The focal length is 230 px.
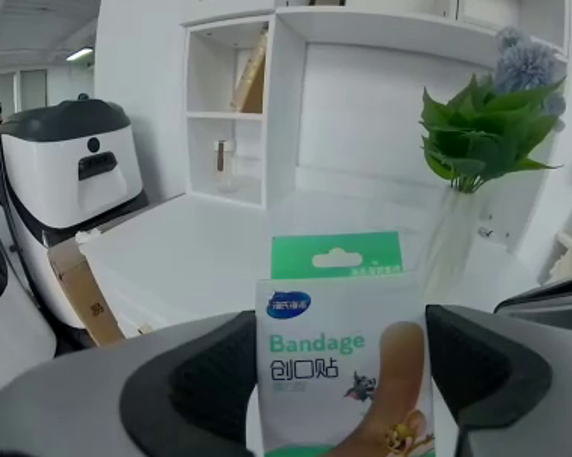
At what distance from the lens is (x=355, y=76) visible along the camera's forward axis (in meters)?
0.593

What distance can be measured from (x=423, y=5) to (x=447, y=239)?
2.423 feet

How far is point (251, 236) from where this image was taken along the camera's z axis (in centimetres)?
52.9

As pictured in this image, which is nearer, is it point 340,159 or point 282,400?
point 282,400

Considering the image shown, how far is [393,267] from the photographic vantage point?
0.105 meters

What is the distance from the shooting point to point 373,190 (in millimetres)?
719

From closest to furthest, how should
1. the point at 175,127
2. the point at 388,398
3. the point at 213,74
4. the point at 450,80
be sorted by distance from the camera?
1. the point at 388,398
2. the point at 450,80
3. the point at 213,74
4. the point at 175,127

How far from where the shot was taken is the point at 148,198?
3.909 ft

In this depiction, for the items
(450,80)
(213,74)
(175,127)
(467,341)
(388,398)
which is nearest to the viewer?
(467,341)

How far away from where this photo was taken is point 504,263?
39.3 centimetres

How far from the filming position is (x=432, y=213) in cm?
64.0

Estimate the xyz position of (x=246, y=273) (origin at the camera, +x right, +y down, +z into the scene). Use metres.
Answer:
(-0.071, 0.082, 0.418)

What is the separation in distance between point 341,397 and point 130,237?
0.575 metres

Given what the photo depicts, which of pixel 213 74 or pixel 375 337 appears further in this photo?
pixel 213 74

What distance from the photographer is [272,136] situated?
0.577 m

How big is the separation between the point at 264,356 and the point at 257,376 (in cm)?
1.2

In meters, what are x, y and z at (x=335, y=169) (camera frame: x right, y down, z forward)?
(0.168, -0.203, 0.751)

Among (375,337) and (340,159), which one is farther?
(340,159)

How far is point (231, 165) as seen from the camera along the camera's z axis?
0.677 meters

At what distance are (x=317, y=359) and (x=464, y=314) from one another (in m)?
0.067

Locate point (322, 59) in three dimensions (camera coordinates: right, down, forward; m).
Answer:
(0.094, -0.539, 0.608)

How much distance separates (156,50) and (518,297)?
1310 millimetres

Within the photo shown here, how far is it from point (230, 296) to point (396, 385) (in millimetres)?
318
